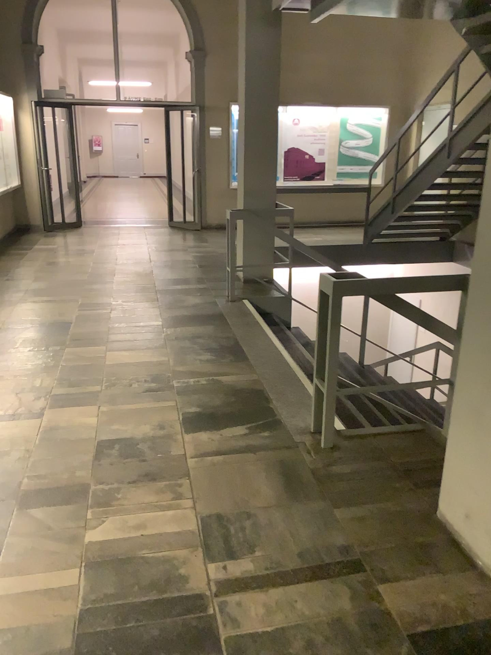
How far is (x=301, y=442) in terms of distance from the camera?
2.88 m

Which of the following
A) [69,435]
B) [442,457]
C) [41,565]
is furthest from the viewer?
[69,435]

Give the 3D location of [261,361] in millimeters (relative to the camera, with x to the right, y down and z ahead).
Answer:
(119, 293, 3941)

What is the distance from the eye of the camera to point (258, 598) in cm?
187

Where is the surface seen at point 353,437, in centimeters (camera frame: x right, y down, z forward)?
(58, 62, 290)

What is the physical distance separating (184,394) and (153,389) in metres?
0.21

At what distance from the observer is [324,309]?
8.78ft

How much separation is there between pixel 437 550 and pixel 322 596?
53 cm

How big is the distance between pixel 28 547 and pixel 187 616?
70 cm

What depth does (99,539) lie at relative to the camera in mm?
2125

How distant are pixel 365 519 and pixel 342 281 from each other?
110 cm

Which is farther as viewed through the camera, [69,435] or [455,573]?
[69,435]

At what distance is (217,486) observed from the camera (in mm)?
2498

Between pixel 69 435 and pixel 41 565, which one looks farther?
pixel 69 435

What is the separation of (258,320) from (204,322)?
19.6 inches

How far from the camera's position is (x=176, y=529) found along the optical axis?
2193mm

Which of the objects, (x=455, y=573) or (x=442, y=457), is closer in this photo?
(x=455, y=573)

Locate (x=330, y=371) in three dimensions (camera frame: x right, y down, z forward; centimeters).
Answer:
(43, 25, 272)

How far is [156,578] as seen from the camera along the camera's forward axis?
1.95 metres

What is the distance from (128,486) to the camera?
247 cm

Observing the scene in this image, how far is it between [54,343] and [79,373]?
67 cm

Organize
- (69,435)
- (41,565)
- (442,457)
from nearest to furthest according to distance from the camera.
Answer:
(41,565) → (442,457) → (69,435)

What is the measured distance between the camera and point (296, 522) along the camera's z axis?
2.26m
